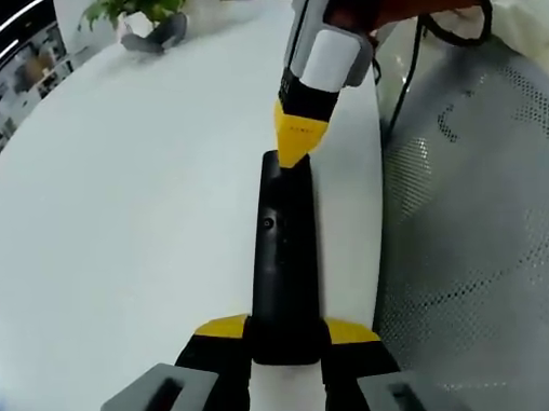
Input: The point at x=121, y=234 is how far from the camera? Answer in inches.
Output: It's about 6.4 in away.
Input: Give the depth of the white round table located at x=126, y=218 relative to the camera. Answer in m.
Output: 0.171 m.
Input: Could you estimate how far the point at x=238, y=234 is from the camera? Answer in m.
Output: Maybe 0.162 m.
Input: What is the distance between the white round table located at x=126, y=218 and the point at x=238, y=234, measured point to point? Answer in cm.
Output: Close to 10.5 cm.
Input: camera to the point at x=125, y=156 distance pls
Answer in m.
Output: About 0.212 m.
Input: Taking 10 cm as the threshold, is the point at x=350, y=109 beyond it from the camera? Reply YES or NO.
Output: YES
